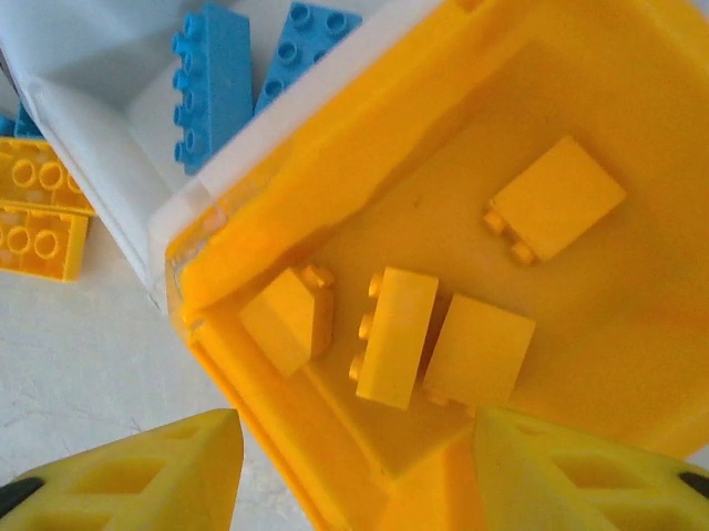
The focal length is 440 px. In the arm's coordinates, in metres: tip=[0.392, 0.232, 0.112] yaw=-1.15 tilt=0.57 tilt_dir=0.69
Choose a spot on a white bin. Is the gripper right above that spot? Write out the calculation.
White bin: pixel (100, 133)
Going straight down, the gripper lands at: (386, 381)
Gap right in the picture ≈ -0.124 m
Gap up in the picture ≈ 0.103 m
Picture right, in the arm's axes = (cos(yaw), sin(yaw)) = (cos(-1.15), sin(-1.15)) = (0.408, -0.913)
Picture up, in the arm's axes = (-sin(yaw), cos(yaw)) = (0.913, 0.408)
Move = gap right × picture right + gap up × picture up = -0.124 × (0.408, -0.913) + 0.103 × (0.913, 0.408) = (0.043, 0.155) m
Goal = tip + move = (0.392, 0.232) + (0.043, 0.155) = (0.435, 0.387) m
Length of the move = √(0.043² + 0.155²) = 0.161 m
Lined up (within 0.02 m)? 0.161 ≥ 0.02, so no
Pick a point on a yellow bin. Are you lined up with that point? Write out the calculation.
Yellow bin: pixel (238, 238)
Going straight down, the gripper lands at: (386, 381)
Gap right in the picture ≈ -0.041 m
Gap up in the picture ≈ 0.048 m
Picture right, in the arm's axes = (cos(yaw), sin(yaw)) = (cos(-1.15), sin(-1.15)) = (0.408, -0.913)
Picture up, in the arm's axes = (-sin(yaw), cos(yaw)) = (0.913, 0.408)
Move = gap right × picture right + gap up × picture up = -0.041 × (0.408, -0.913) + 0.048 × (0.913, 0.408) = (0.027, 0.057) m
Goal = tip + move = (0.392, 0.232) + (0.027, 0.057) = (0.419, 0.289) m
Length of the move = √(0.027² + 0.057²) = 0.063 m
Lined up (within 0.02 m)? 0.063 ≥ 0.02, so no
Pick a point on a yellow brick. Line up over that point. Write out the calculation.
Yellow brick: pixel (31, 214)
Going straight down, the gripper lands at: (386, 381)
Gap right in the picture ≈ -0.170 m
Gap up in the picture ≈ 0.073 m
Picture right, in the arm's axes = (cos(yaw), sin(yaw)) = (cos(-1.15), sin(-1.15)) = (0.408, -0.913)
Picture up, in the arm's axes = (-sin(yaw), cos(yaw)) = (0.913, 0.408)
Move = gap right × picture right + gap up × picture up = -0.170 × (0.408, -0.913) + 0.073 × (0.913, 0.408) = (-0.003, 0.185) m
Goal = tip + move = (0.392, 0.232) + (-0.003, 0.185) = (0.389, 0.417) m
Length of the move = √((-0.003)² + 0.185²) = 0.185 m
Lined up to begin with (within 0.02 m)? 0.185 ≥ 0.02, so no
